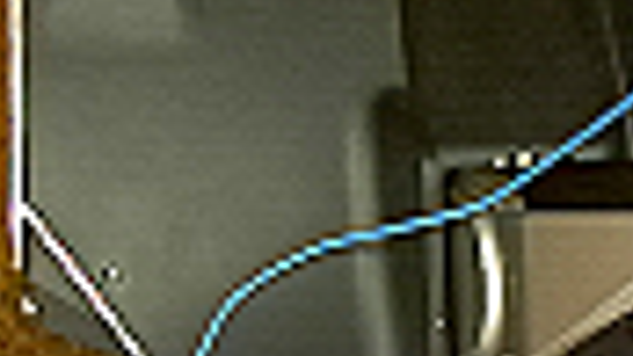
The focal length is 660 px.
depth to the point at x=425, y=236:
360 millimeters
the point at x=47, y=185 z-depth:
384 millimeters
the point at x=411, y=257 camera range:
369 millimeters
direct distance the point at x=301, y=228–the point at x=47, y=185:
139 millimeters
sensor-to-point at x=498, y=301 distance:
320 millimeters
3D distance between the point at x=411, y=257 and the point at x=229, y=279:
103 millimeters
the point at x=229, y=279 observed depth:
381 millimeters
